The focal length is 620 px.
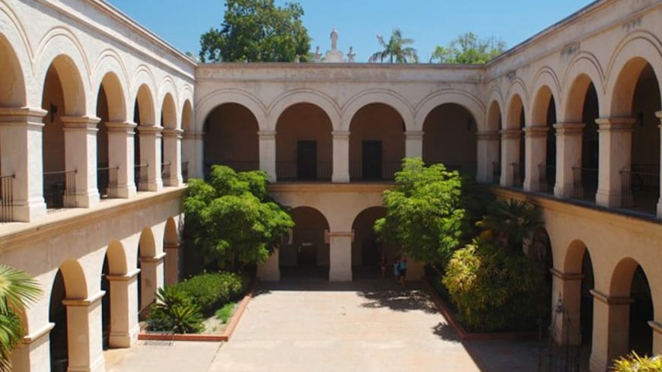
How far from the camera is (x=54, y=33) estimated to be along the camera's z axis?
11475 mm

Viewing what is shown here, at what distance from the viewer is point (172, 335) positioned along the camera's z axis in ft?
50.9

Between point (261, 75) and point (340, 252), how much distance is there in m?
6.82

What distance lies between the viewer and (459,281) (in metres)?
15.3

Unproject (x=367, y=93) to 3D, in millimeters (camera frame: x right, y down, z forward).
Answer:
(1286, -3268, 21646)

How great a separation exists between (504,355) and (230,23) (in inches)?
1138

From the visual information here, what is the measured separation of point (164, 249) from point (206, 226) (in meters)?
1.85

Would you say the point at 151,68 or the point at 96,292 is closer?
the point at 96,292

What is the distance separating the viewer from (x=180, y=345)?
15.2m

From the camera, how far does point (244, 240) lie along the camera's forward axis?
18826 mm

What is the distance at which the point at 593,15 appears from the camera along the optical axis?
1323 cm

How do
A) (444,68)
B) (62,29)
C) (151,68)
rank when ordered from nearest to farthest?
(62,29), (151,68), (444,68)

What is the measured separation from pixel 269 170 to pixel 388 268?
6.37 metres

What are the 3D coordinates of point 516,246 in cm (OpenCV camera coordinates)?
(491, 159, 1627)

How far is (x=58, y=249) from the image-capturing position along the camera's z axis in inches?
447

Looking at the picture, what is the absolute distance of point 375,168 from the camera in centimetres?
2494

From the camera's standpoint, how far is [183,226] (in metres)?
20.1

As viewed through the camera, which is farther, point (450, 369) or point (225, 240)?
point (225, 240)

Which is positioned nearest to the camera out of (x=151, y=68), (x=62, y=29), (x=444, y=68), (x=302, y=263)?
(x=62, y=29)

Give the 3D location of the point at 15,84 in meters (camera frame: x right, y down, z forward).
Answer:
(-5.28, -1.71, 10.39)

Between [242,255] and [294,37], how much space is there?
2207 cm

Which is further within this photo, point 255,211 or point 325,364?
point 255,211

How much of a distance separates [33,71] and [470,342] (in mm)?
11368
